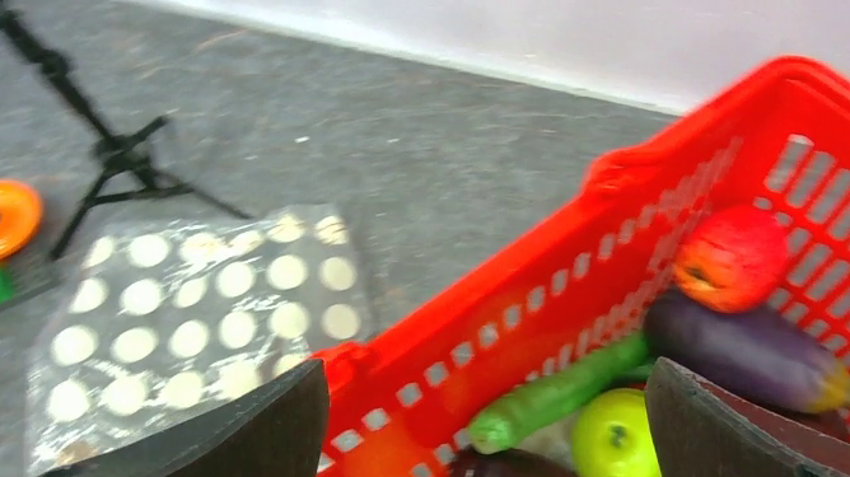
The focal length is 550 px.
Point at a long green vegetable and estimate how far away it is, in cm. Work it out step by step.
Position in the image: (554, 396)
Edge pixels: (549, 374), (571, 413)
Size in pixels = √((571 − 549)² + (413 − 374)²) = 45 px
Actual size ≈ 2.9 cm
Depth = focal length × actual size ÷ size in pixels = 550 × 2.9 ÷ 45 = 35.4 cm
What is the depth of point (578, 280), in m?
0.294
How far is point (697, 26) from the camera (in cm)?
53.6
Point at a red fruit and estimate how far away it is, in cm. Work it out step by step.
Position in the image: (732, 256)
Edge pixels: (694, 299), (776, 217)
Size in pixels = √((776 − 694)² + (299 − 217)²) = 116 px
Actual size ≈ 6.9 cm
Depth = focal length × actual size ÷ size in pixels = 550 × 6.9 ÷ 116 = 32.7 cm
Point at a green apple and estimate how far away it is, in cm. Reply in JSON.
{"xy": [619, 447], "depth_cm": 33.1}
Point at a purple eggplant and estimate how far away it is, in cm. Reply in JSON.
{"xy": [746, 351], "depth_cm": 36.5}
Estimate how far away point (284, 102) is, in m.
0.610
